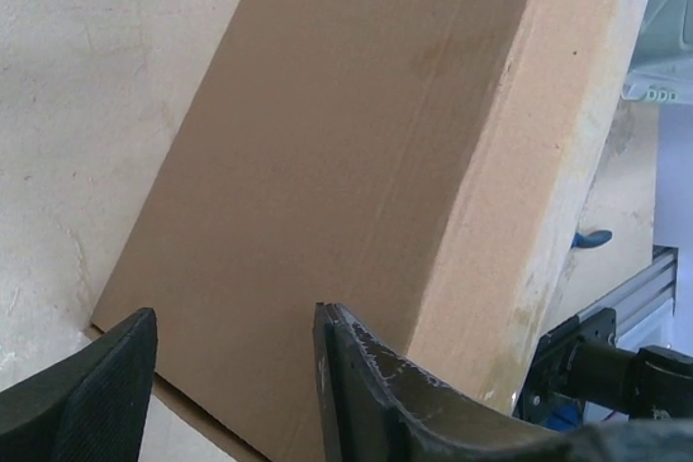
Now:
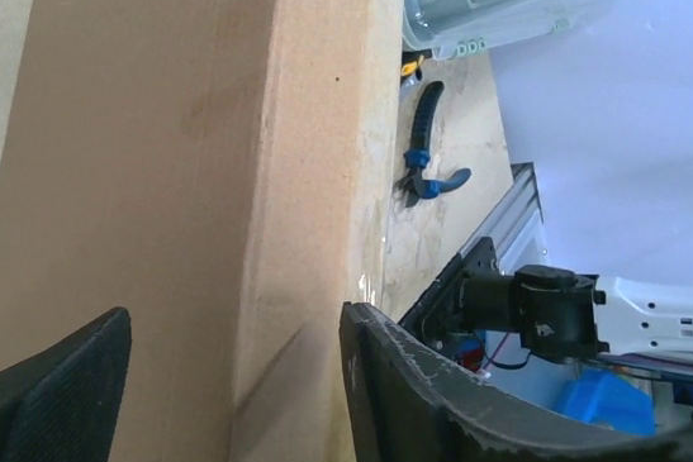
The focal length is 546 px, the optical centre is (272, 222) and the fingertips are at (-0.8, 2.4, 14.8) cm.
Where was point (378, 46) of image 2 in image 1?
[615, 36]
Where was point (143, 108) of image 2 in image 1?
[370, 50]
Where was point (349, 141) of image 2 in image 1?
[570, 115]
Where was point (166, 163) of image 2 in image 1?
[387, 98]
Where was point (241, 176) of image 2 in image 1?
[472, 112]
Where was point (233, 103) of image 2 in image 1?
[475, 49]
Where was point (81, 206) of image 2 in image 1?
[281, 129]
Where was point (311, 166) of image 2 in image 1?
[534, 124]
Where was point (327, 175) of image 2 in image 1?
[544, 139]
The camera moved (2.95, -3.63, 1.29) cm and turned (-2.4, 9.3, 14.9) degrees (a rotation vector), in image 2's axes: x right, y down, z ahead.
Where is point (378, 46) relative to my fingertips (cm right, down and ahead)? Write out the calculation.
Same point in image 1: (615, 36)
Lens distortion: small
With the camera's turn undone = (615, 36) rotated by (2.4, -9.3, -14.9) degrees = (451, -41)
Parallax in y = -41 − 46 = -87 px
Pixels from centre = -41 − 222 = -263 px
Depth = (focal length × move down − pixels from centre × move ahead) ÷ parallax = (546 × (-3.63) − (-263) × 1.29) ÷ (-87) = (-1981.98 − (-339.27)) ÷ (-87) = -1642.71 ÷ (-87) = 18.9 cm
Right of the camera = (x − centre x) × depth ÷ focal length = (378 − 272) × 18.9 ÷ 546 = 3.7 cm
Down from the camera = (y − centre y) × depth ÷ focal length = (46 − 222) × 18.9 ÷ 546 = -6.1 cm
Offset = (right, down, depth) − fingertips = (3.7, -6.1, 18.9) − (-0.8, 2.4, 14.8) = (4.5, -8.5, 4.1) cm
Between the fingers? no
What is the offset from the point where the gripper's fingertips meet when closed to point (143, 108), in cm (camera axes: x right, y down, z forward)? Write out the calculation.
Same point in image 1: (370, 50)
Lens distortion: small
With the camera's turn undone = (370, 50) rotated by (2.4, -9.3, -14.9) degrees = (232, 18)
Parallax in y = 18 − 108 = -90 px
Pixels from centre = 18 − 222 = -204 px
Depth = (focal length × move down − pixels from centre × move ahead) ÷ parallax = (546 × (-3.63) − (-204) × 1.29) ÷ (-90) = (-1981.98 − (-263.16)) ÷ (-90) = -1718.82 ÷ (-90) = 19.1 cm
Right of the camera = (x − centre x) × depth ÷ focal length = (143 − 272) × 19.1 ÷ 546 = -4.5 cm
Down from the camera = (y − centre y) × depth ÷ focal length = (108 − 222) × 19.1 ÷ 546 = -4.0 cm
Offset = (right, down, depth) − fingertips = (-4.5, -4.0, 19.1) − (-0.8, 2.4, 14.8) = (-3.7, -6.4, 4.3) cm
Between the fingers? no
